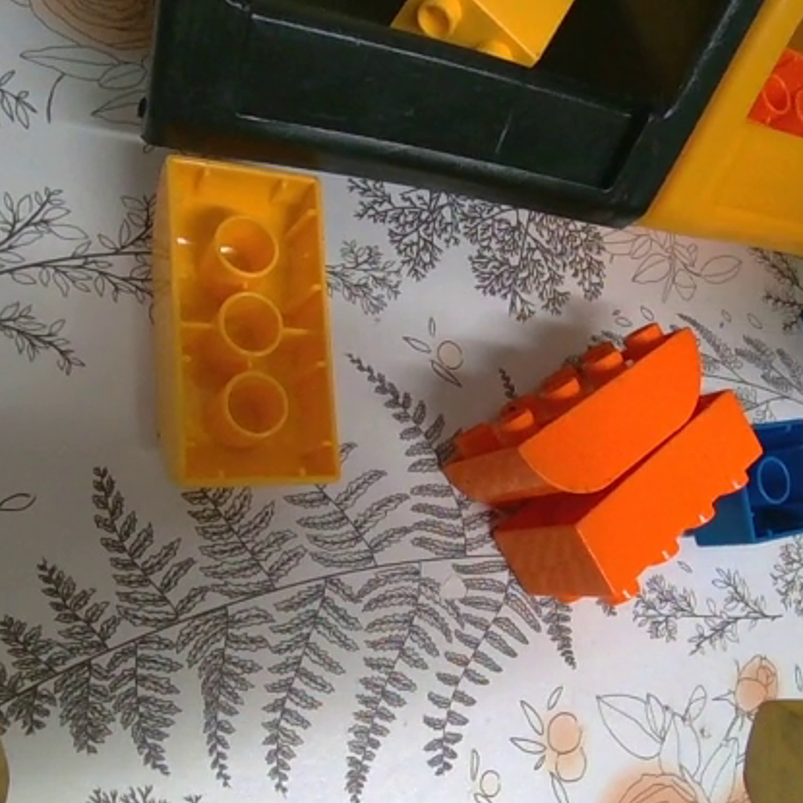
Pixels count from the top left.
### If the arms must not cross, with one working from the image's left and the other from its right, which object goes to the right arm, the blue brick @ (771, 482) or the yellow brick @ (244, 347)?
the blue brick

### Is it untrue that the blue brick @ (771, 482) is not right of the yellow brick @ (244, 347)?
yes

